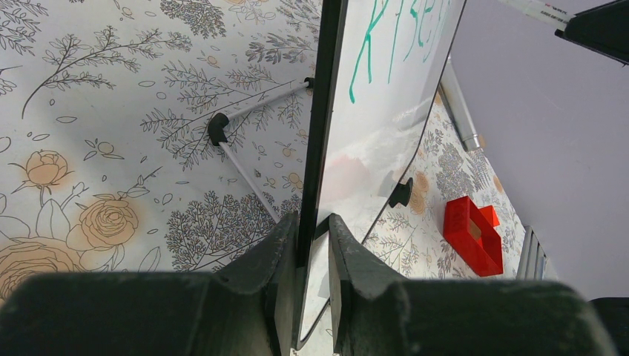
the depth at the spot at 93,21? Reply in plain English. 20.4 cm.
Camera-to-spot at 188,334 range? Reply in plain English. About 3.1 cm from the camera.
quick q: the spot at 326,116 farther from cam than the spot at 102,58? Return a boolean. false
In this picture, how far from the camera is the spot at 577,211? Reply in plain English. Roughly 65.5 cm from the viewpoint.
distance camera the spot at 521,182
Reply in plain English. Depth: 69.4 cm.
Say the depth of the spot at 604,225. Reply in plain English. Roughly 63.8 cm from the viewpoint.
